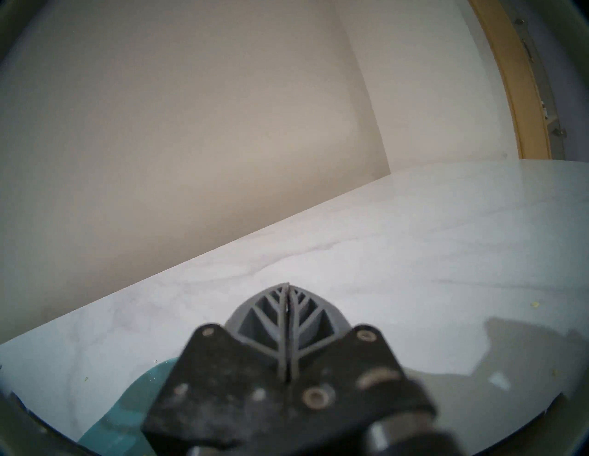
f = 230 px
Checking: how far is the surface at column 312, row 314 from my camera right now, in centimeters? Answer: 9.4 centimeters.
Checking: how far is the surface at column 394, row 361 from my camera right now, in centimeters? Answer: 6.0 centimeters.
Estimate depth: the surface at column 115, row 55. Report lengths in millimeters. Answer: 633 millimeters.
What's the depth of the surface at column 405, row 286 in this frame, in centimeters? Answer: 24.3 centimeters.
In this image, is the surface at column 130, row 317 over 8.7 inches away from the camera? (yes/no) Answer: Yes.
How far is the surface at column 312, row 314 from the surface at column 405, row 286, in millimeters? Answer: 195 millimeters.
